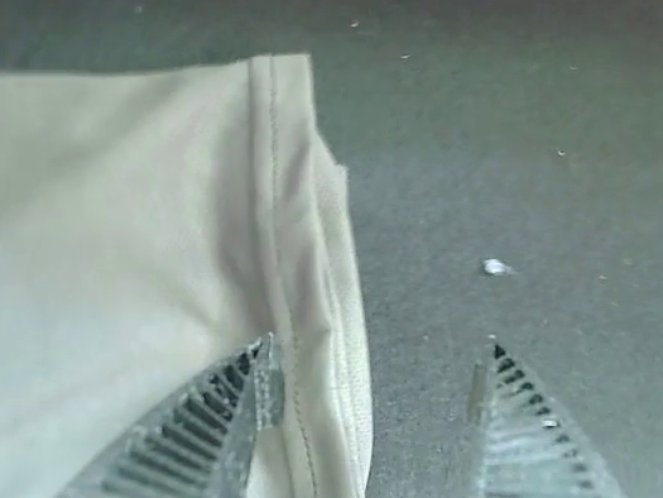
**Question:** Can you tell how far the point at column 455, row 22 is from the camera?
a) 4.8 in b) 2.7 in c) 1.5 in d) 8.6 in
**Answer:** d

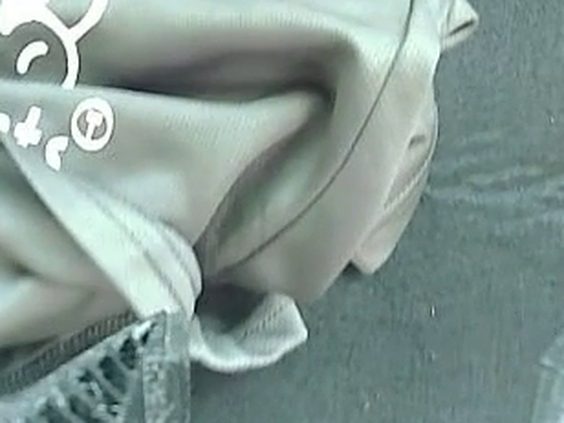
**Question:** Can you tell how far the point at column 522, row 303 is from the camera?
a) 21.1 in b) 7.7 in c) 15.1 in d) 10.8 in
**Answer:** d

